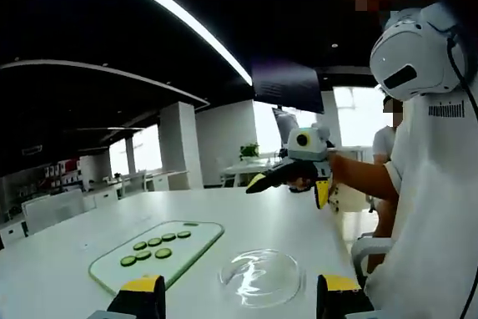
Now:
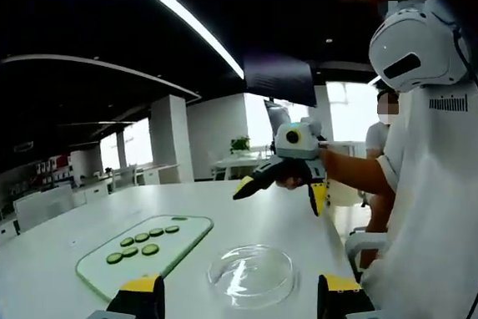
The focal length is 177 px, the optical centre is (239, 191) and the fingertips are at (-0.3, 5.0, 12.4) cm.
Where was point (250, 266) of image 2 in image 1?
[259, 270]
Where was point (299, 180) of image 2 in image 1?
[307, 181]
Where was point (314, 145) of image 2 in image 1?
[322, 148]
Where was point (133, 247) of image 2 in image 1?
[146, 251]
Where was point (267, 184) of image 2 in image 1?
[278, 182]
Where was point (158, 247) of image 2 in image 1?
[171, 251]
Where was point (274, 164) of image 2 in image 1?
[285, 165]
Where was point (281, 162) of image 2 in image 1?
[292, 163]
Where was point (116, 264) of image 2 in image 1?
[130, 266]
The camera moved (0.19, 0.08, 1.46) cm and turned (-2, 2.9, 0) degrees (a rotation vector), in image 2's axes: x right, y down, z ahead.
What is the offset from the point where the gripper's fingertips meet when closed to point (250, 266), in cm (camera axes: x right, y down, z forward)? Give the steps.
Same point in image 1: (259, 270)
Lens distortion: small
Corrected for the turn = (259, 270) rotated by (2, -2.9, 0) degrees = (250, 262)
Parallax in y = 262 - 266 = -4 px, too small to triangulate
Depth by eye ≈ 22.6 cm
Right of the camera ≈ 1.4 cm
Down from the camera ≈ 10.3 cm
From the fingertips = (right, down, depth) - fingertips = (1.4, 10.3, 22.6) - (-0.3, 5.0, 12.4) = (1.7, 5.3, 10.2) cm
Between the fingers? no
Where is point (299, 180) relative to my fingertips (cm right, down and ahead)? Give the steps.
Same point in image 1: (307, 181)
Lens distortion: small
Corrected for the turn = (307, 181) rotated by (2, -2.9, 0) degrees = (297, 175)
Parallax in y = 175 - 180 = -5 px, too small to triangulate
Depth by eye ≈ 33.3 cm
Right of the camera ≈ 11.6 cm
Down from the camera ≈ -2.1 cm
From the fingertips = (right, down, depth) - fingertips = (11.6, -2.1, 33.3) - (-0.3, 5.0, 12.4) = (11.9, -7.1, 20.9) cm
Between the fingers? no
